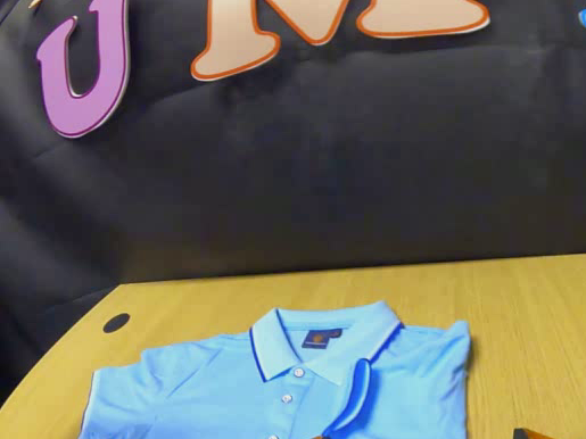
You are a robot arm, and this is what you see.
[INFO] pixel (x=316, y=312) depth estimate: 41.6 cm
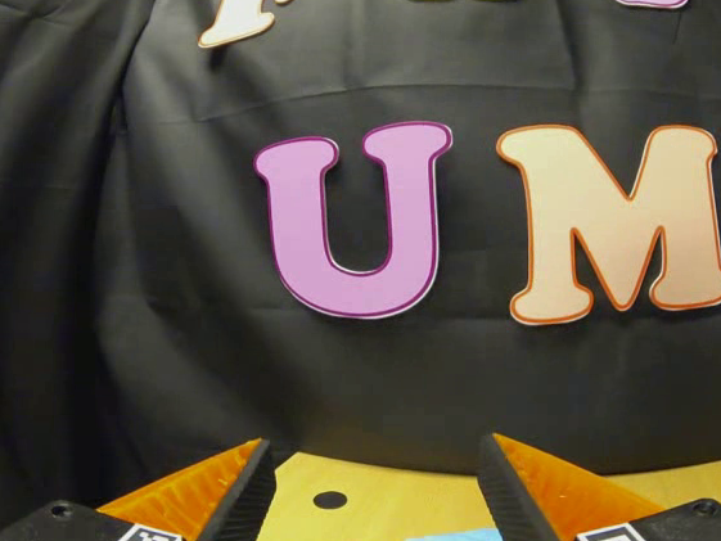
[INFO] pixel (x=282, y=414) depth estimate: 67.6 cm
